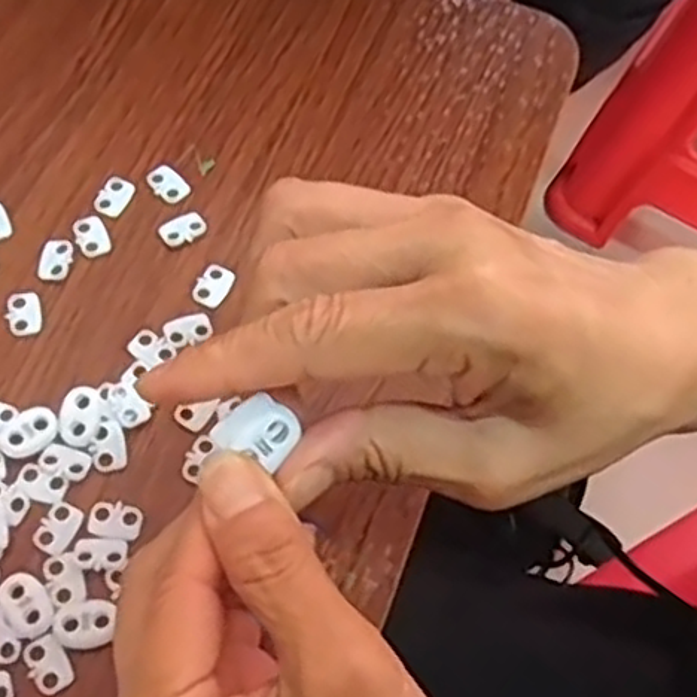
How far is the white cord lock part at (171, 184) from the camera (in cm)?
40.0
